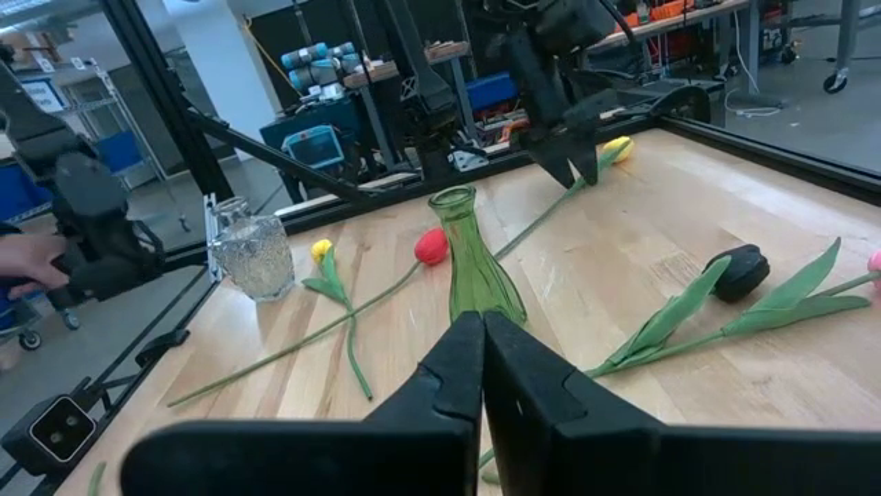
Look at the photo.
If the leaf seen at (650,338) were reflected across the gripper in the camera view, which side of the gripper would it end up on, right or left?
left

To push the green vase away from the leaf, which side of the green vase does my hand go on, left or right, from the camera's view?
right

